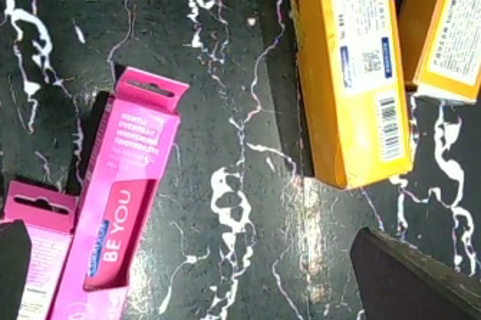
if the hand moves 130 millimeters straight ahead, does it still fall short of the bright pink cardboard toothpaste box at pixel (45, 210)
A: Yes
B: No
B: No
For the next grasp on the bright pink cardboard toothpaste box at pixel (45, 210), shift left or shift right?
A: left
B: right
A: left
